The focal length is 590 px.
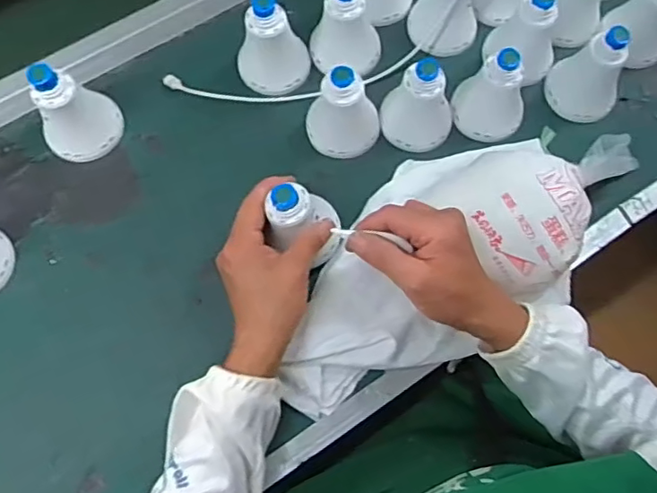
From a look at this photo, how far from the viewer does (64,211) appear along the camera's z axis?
1.686 ft

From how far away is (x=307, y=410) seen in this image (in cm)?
45.7

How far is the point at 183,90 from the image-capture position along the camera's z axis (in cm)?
54.1

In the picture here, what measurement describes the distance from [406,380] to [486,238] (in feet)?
0.427

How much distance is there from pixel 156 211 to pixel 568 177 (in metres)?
0.338

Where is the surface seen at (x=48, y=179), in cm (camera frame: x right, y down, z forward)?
(-24.1, -5.8, 52.3)

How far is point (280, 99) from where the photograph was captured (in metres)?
0.541

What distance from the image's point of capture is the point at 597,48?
0.479 meters

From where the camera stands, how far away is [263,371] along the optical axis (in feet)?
1.320

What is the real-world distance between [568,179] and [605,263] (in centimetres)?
107.6

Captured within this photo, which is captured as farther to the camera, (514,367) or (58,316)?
(58,316)

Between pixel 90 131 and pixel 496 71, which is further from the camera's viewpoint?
pixel 90 131

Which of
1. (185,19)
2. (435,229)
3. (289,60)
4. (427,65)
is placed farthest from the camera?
(185,19)

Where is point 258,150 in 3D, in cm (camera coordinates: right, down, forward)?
(-6.3, -8.7, 53.6)

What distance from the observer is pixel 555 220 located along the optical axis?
42.6 cm

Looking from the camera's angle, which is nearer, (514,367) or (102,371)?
(514,367)

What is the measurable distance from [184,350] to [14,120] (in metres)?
0.265

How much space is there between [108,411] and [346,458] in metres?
0.213

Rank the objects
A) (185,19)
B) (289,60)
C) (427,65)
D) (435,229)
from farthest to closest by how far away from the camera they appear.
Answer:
(185,19) > (289,60) > (427,65) > (435,229)

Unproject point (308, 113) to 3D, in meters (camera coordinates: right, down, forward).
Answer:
(-0.017, -0.119, 0.527)

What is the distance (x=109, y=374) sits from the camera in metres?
0.488

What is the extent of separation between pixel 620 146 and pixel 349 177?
0.229 metres

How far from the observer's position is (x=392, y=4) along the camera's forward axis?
0.552 m
